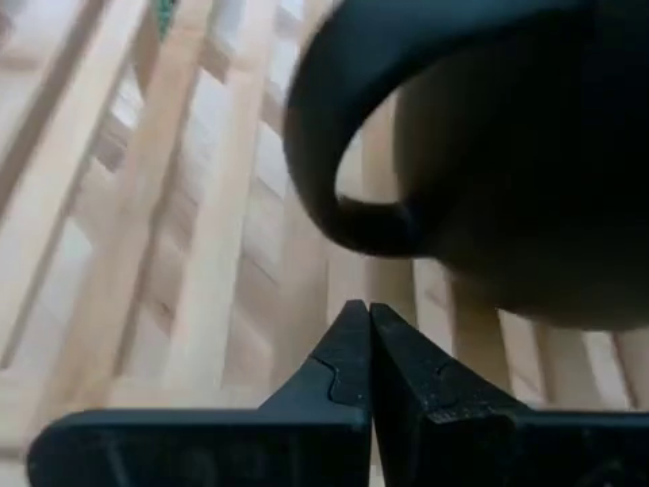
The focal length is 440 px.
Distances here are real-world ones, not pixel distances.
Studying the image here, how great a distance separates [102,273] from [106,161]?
4.4 cm

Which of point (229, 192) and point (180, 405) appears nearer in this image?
point (180, 405)

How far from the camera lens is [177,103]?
170mm

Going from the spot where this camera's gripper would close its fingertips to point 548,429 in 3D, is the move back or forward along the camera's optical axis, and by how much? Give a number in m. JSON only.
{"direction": "back", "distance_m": 0.075}

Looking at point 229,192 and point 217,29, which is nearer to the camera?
point 229,192

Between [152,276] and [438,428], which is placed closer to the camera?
[438,428]

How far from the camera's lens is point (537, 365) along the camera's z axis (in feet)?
0.471

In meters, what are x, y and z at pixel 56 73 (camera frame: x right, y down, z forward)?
(-0.105, -0.066, 0.170)

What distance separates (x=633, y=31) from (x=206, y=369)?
4.60 inches

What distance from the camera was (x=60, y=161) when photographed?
0.487 ft

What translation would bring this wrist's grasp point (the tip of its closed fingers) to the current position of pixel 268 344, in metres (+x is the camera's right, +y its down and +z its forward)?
(-0.027, 0.010, 0.018)

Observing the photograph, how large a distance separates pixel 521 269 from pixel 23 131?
6.56 inches

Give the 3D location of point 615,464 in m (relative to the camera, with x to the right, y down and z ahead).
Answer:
(0.024, 0.018, 0.035)

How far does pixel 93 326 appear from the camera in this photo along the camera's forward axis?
121mm

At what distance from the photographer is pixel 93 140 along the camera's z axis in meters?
0.156

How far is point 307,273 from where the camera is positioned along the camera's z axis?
141 mm

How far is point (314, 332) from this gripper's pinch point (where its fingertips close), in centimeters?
2.7

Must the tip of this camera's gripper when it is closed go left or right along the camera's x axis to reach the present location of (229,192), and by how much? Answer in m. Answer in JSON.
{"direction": "left", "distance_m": 0.044}

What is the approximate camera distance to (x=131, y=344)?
12.1 centimetres

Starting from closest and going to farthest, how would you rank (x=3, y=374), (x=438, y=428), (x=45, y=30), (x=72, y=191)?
(x=438, y=428)
(x=3, y=374)
(x=72, y=191)
(x=45, y=30)

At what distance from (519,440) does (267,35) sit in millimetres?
205

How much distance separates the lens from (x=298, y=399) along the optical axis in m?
0.061

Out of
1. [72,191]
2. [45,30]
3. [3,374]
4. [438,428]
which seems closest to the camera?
[438,428]

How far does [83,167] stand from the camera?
14.9cm

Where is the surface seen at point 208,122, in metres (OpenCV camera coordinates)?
(-0.045, -0.047, 0.170)

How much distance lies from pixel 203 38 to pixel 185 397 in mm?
154

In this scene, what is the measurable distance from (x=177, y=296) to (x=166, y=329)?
10mm
